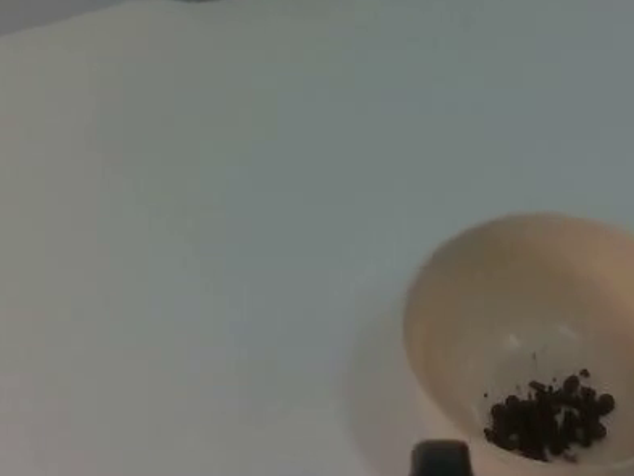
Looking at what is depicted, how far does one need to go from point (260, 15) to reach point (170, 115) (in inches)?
4.88

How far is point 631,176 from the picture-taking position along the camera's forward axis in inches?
23.71

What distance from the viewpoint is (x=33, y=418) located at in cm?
50.5

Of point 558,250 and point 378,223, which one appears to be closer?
point 558,250

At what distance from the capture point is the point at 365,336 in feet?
1.734

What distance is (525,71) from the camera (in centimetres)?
67.6

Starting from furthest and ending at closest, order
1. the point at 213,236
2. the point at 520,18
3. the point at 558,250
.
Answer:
the point at 520,18 → the point at 213,236 → the point at 558,250

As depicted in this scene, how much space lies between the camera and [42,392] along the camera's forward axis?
516 millimetres

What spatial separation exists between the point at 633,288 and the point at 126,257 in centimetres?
28.2

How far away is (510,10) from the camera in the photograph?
0.725 m

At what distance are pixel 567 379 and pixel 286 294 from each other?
0.159 m

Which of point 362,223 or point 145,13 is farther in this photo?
point 145,13

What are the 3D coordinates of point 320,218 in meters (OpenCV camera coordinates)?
(0.002, -0.012, 0.590)

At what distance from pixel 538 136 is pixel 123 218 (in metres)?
0.265

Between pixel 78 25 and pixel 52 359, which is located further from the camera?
pixel 78 25

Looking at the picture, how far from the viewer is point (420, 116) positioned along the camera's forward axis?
649mm

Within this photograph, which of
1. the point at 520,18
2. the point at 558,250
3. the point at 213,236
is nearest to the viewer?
the point at 558,250

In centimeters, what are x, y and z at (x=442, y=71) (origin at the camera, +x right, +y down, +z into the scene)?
(8.7, -11.5, 68.1)

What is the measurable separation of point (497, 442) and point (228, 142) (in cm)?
27.2

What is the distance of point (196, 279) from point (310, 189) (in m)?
0.095

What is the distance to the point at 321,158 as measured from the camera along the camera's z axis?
2.052 ft

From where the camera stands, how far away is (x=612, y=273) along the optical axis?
489 mm

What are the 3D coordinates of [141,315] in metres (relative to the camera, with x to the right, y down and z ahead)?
(-0.095, 0.042, 0.546)
